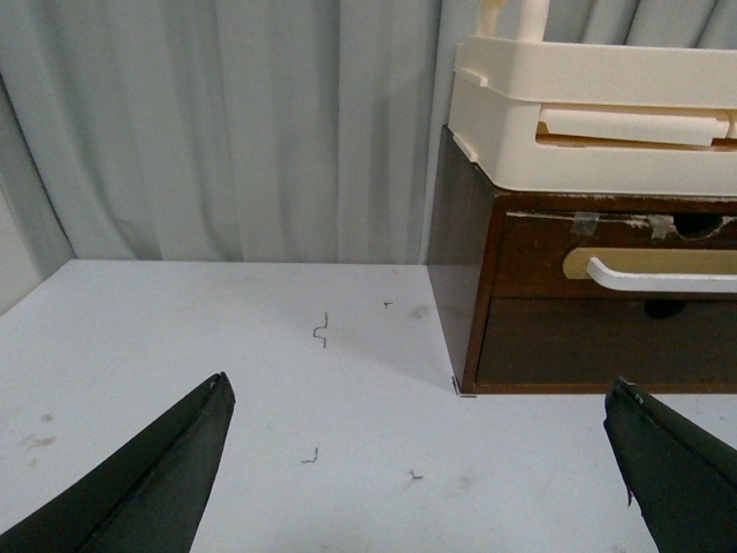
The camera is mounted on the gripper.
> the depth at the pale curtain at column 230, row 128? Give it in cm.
The camera is 57.8 cm from the pale curtain at column 230, row 128.
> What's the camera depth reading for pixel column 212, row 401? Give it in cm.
The depth is 9.1 cm.
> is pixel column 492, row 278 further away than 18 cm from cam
Yes
